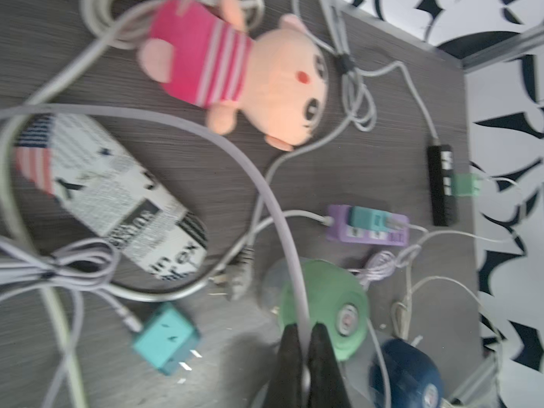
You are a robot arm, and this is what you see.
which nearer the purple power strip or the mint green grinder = mint green grinder
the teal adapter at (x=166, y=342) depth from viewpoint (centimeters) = 23.1
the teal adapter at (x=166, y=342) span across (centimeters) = 5.0
